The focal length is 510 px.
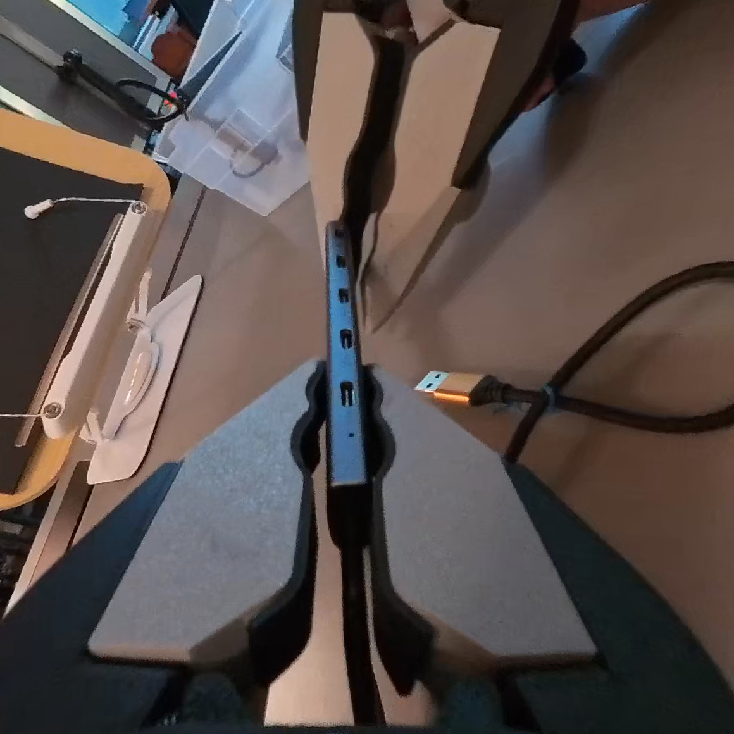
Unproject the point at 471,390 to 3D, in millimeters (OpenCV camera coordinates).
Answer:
(38, 10, 190)

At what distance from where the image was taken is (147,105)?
100.1 centimetres

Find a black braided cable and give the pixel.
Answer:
(724, 280)

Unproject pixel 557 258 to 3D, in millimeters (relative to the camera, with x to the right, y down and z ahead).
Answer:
(74, -41, 207)

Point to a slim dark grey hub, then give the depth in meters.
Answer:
(343, 307), 0.140 meters

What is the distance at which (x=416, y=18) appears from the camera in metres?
0.185

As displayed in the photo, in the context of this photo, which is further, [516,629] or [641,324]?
[641,324]

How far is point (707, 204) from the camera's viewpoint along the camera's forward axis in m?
0.173

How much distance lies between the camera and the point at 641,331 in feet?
0.552

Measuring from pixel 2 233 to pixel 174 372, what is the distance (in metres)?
0.176

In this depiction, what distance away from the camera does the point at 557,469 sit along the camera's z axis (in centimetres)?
16.7

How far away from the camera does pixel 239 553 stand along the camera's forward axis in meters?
0.074

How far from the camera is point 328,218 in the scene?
0.194 meters

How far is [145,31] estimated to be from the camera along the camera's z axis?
150.13 inches

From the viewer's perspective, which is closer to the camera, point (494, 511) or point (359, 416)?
point (494, 511)

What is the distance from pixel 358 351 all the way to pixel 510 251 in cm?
12.5

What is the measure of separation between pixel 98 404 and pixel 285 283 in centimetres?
40.8

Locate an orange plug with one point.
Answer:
[451, 389]

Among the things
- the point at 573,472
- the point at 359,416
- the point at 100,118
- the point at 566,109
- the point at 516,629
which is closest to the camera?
the point at 516,629

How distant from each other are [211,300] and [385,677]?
394 mm
